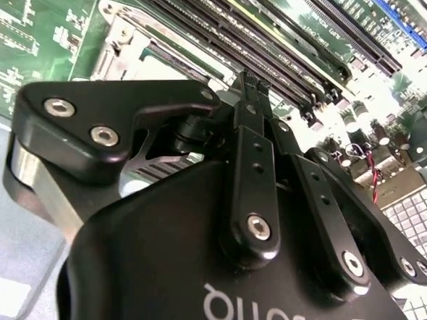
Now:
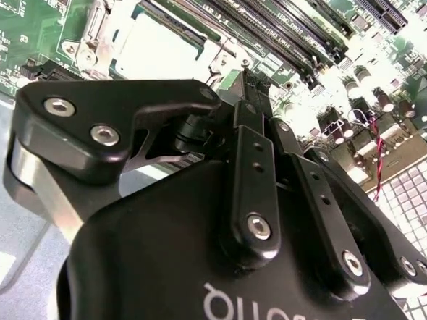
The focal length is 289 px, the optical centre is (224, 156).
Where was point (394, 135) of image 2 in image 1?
[389, 165]
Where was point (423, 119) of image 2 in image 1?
[418, 150]
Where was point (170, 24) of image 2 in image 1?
[176, 64]
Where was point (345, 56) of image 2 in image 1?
[343, 97]
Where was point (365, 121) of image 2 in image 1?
[362, 154]
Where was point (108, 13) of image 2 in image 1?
[117, 54]
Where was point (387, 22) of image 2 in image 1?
[382, 67]
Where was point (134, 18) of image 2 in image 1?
[142, 60]
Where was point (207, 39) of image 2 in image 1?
[211, 77]
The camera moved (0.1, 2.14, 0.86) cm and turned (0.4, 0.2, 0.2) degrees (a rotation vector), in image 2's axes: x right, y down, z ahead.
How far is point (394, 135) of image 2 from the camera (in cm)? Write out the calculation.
Same point in image 1: (389, 165)
Lens distortion: small
Corrected for the turn = (389, 165) rotated by (-0.4, -0.2, -0.2) degrees = (388, 166)
Shift in y = 166 - 135 = 31 px
Pixels from centre = 166 - 156 = 10 px
Depth = (focal length * move down - pixels from centre * move ahead) / shift = (289 * 2.14 - 10 * 0.86) / 31 = (618.46 - 8.6) / 31 = 609.86 / 31 = 19.7 cm
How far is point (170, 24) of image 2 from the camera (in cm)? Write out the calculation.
Same point in image 1: (176, 64)
Lens distortion: small
Corrected for the turn = (176, 64) rotated by (-0.4, -0.2, -0.2) degrees = (175, 66)
Shift in y = 66 - 24 = 42 px
Pixels from centre = 66 - 156 = -90 px
Depth = (focal length * move down - pixels from centre * move ahead) / shift = (289 * 2.14 - (-90) * 0.86) / 42 = (618.46 - (-77.4)) / 42 = 695.86 / 42 = 16.6 cm
